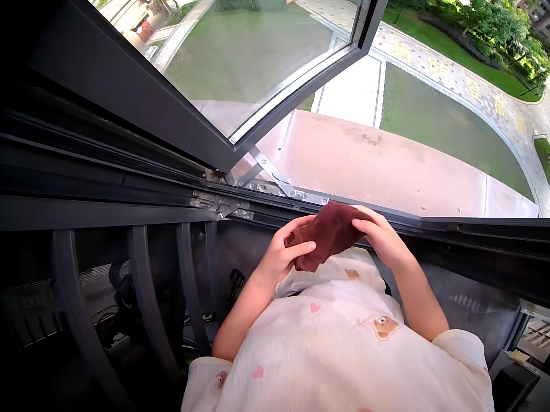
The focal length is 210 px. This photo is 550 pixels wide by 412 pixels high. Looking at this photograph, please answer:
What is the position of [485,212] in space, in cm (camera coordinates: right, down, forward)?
(221.8, 4.9, 139.3)

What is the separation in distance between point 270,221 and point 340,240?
21.3cm

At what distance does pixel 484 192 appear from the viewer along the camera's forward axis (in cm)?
139.0

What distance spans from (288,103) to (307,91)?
5.8 centimetres

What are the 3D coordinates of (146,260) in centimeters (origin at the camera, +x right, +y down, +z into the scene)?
(-17.6, 7.1, 23.9)

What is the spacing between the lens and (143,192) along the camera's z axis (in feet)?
1.128

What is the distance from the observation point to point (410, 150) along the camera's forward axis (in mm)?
1589

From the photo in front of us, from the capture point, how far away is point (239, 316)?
0.323 m

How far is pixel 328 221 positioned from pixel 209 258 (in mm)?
310

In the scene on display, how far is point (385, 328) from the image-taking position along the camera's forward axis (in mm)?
182

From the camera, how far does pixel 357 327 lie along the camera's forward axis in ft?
0.650

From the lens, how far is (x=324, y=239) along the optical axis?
30.6 cm

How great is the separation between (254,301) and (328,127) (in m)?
1.697

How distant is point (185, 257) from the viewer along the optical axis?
346 millimetres

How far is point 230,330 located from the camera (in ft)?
1.042

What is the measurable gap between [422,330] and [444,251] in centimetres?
16.2

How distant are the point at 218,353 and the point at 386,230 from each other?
351 millimetres

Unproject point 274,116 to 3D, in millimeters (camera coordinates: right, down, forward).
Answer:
(-6, -186, 415)
